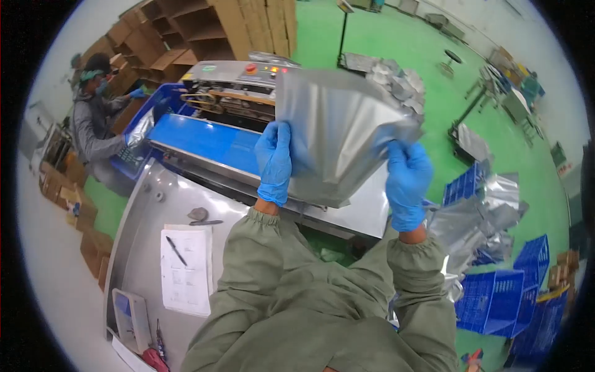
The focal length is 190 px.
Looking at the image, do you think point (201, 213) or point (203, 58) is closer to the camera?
point (201, 213)

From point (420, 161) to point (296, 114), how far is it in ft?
0.603

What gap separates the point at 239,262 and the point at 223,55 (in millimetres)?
1202

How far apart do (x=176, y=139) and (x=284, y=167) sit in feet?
1.824

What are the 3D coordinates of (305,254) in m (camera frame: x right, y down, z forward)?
(0.001, 0.229, 0.640)

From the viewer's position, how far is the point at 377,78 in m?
0.904

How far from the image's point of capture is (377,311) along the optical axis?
44.8cm

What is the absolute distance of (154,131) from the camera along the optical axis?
60.1 cm

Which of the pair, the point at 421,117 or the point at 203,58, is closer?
the point at 421,117

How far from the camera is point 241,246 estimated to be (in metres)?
0.322

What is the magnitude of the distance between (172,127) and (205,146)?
22.5 cm

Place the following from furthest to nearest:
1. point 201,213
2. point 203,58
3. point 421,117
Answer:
point 203,58 → point 421,117 → point 201,213

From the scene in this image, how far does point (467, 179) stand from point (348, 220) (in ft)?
3.182

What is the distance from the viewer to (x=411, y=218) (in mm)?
250

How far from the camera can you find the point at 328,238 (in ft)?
3.508

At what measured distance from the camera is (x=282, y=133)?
0.943 feet

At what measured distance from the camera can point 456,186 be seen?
39.80 inches

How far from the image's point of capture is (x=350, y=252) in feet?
3.293

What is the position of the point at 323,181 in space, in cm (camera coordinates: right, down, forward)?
(3.1, -1.2, 32.1)

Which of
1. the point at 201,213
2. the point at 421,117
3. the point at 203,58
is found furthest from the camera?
the point at 203,58

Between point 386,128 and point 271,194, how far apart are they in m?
0.203

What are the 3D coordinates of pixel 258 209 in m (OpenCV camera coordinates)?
(-0.079, 0.034, 0.318)
